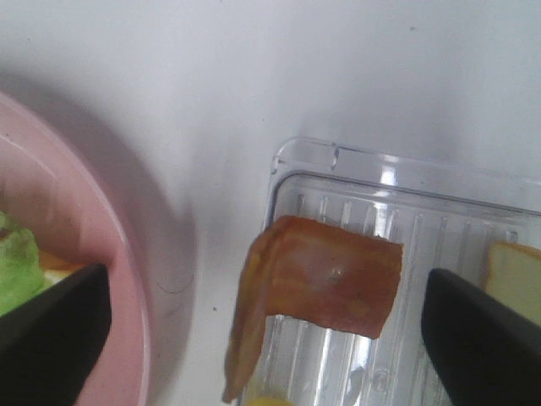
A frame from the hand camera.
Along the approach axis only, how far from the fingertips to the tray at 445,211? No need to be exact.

The tray at 445,211 is 7 cm ahead.

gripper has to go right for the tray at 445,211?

yep

